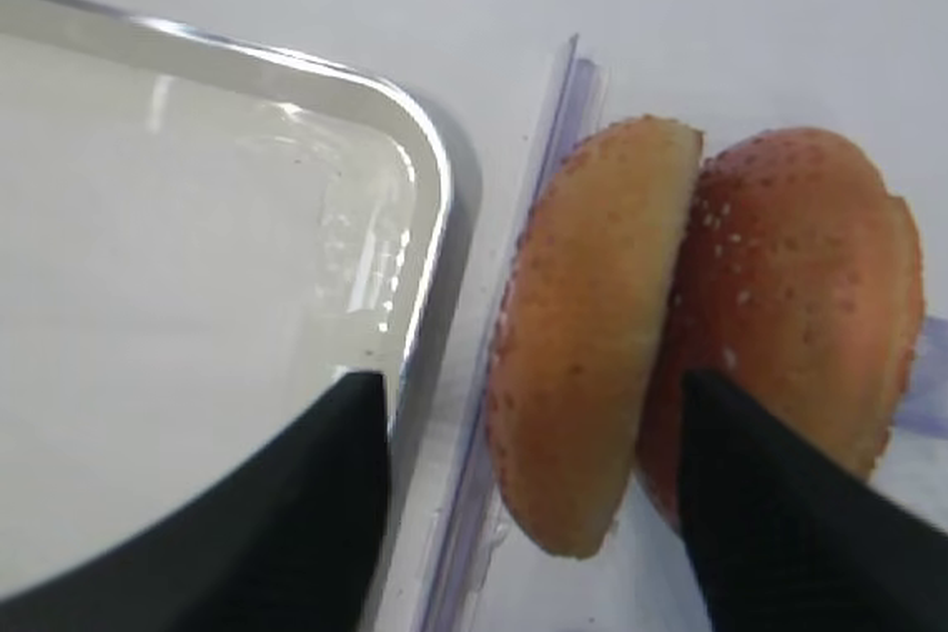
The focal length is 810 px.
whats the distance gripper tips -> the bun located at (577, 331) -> Distance is 1.6 cm.
